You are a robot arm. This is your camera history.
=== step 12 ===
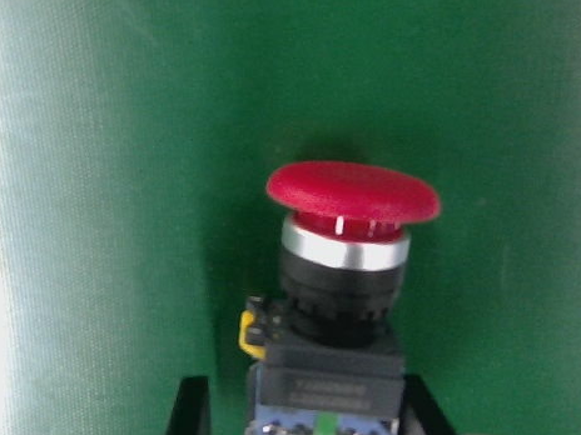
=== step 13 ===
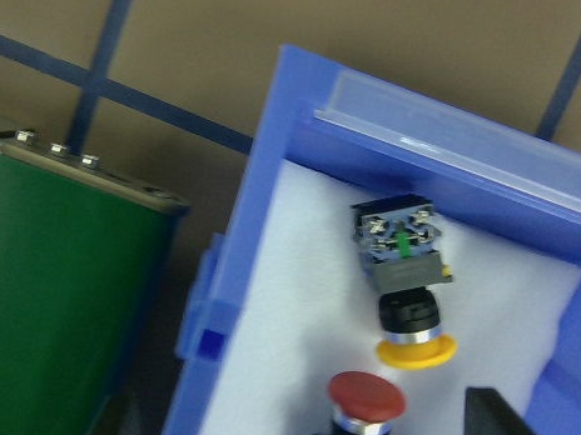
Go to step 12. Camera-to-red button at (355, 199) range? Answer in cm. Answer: 13 centimetres
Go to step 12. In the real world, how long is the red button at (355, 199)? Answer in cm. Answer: 4 centimetres
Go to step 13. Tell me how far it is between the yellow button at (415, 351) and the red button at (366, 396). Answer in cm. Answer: 3 centimetres
